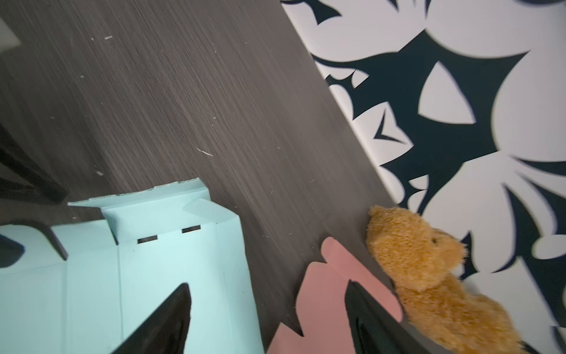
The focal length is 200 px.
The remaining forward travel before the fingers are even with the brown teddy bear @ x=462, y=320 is 0.08 meters.
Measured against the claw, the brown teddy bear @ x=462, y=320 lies right.
